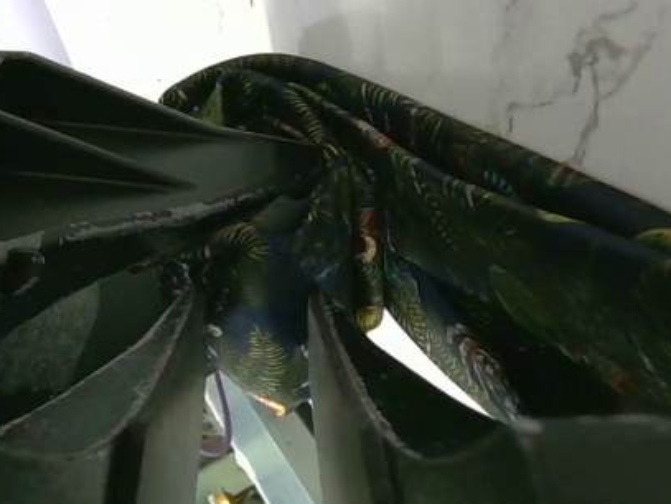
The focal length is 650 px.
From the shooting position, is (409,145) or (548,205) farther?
(409,145)

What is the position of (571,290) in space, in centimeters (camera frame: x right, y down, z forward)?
(3.4, 0.6, 9.9)

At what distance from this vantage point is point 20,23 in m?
0.657

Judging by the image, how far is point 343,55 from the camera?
14.2 centimetres

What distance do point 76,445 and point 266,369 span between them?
86mm

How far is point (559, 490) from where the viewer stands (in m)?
0.034

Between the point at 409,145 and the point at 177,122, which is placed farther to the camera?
the point at 177,122

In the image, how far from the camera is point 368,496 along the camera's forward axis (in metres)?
0.063

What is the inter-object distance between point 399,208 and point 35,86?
0.291 feet

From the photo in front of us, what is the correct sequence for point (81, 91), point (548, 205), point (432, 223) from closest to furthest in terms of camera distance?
point (548, 205) → point (432, 223) → point (81, 91)

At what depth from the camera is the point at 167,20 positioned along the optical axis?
0.255 metres

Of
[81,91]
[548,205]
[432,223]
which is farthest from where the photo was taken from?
[81,91]

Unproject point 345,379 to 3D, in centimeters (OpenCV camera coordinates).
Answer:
(0.1, 1.8, 9.3)

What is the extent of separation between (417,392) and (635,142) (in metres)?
0.043

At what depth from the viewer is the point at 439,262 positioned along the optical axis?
0.127m

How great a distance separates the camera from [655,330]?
9.0cm

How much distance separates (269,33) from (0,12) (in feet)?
2.009

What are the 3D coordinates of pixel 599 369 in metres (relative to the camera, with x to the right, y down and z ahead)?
(0.039, 0.018, 0.103)

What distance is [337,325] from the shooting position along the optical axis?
118mm

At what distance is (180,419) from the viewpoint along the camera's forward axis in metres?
0.094

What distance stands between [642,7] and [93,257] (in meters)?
0.095

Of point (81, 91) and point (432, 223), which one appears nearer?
point (432, 223)

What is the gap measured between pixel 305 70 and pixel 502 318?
7.4 centimetres
